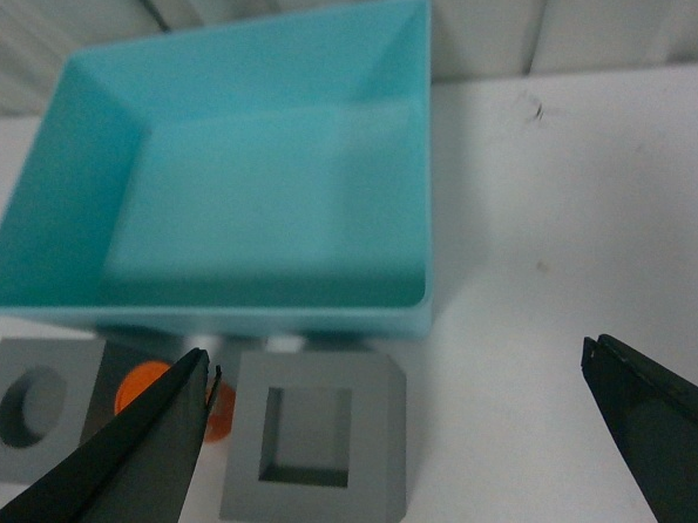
**Question:** remaining TCP advance to the round-recess cube at 35,405?
**Answer:** 14.2 cm

**Question:** If I'm the end effector, what's the offset to the square-recess cube at 311,435 from my fingertips?
**Answer:** 2.5 cm to the left, then 15.6 cm down, then 10.0 cm forward

**Question:** how far should the hand go to the side and up or down to be in front of the round-recess cube at 35,405
**Answer:** 21.6 cm to the left, then 18.1 cm down

